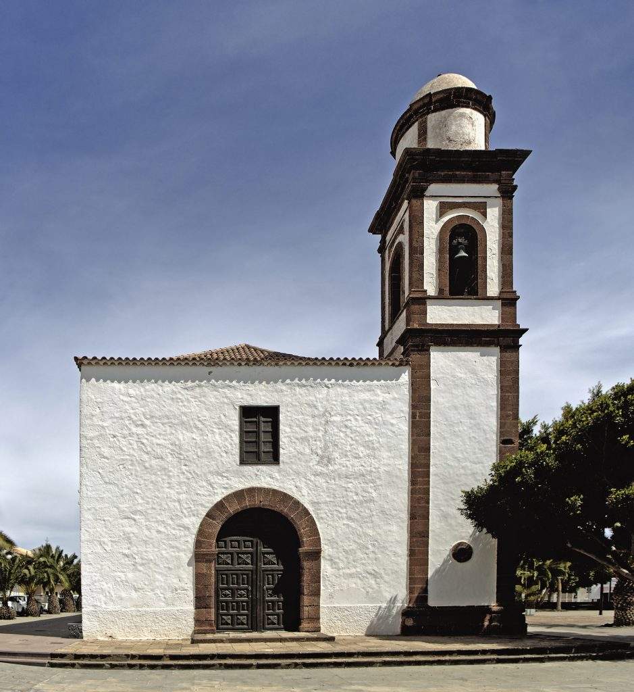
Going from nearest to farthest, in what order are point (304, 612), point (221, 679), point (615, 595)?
point (221, 679)
point (304, 612)
point (615, 595)

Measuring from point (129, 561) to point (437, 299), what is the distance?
8.87 meters

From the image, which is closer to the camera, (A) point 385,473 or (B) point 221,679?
(B) point 221,679

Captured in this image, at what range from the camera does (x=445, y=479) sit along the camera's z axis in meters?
17.1

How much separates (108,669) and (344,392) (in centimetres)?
728

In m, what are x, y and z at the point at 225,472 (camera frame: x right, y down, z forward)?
(-1.95, 2.69, 16.52)

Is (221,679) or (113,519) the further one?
(113,519)

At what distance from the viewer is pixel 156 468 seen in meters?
16.4

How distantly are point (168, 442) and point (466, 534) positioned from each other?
6764mm

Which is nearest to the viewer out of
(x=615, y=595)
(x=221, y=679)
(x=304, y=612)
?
(x=221, y=679)

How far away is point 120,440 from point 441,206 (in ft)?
29.9

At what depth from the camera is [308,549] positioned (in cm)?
1633

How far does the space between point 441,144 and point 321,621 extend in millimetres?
11482

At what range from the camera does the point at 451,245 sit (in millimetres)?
18656

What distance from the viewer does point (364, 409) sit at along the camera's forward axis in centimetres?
1714

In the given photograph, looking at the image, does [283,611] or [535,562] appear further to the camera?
[535,562]

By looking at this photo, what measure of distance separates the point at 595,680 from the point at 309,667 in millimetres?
4702

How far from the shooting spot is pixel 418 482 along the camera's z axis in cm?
1695

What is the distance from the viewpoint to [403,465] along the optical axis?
17047mm

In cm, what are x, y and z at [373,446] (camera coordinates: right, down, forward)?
(124, 220, 1702)

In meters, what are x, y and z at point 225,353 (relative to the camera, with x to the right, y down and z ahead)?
(-2.14, 0.18, 18.27)

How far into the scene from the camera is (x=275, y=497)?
649 inches

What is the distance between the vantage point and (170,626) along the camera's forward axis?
15758 millimetres
